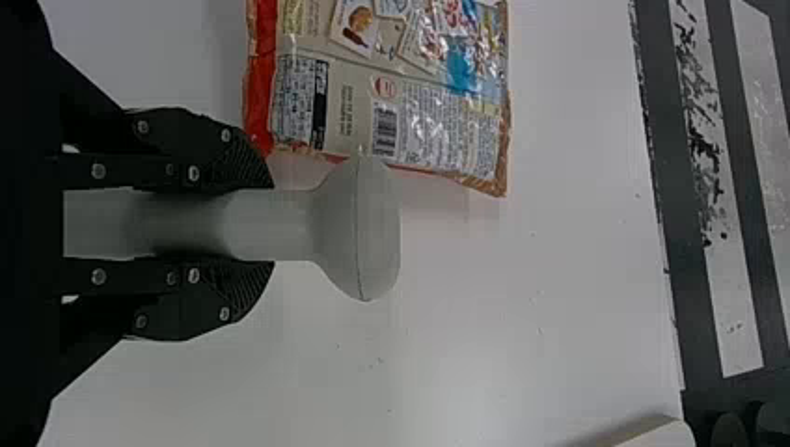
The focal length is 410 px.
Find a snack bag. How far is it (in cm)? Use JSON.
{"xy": [377, 79], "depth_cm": 27.3}
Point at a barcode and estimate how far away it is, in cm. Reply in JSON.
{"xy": [384, 116], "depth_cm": 27.3}
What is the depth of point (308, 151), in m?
0.26
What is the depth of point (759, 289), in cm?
217.6
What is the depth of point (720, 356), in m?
1.90
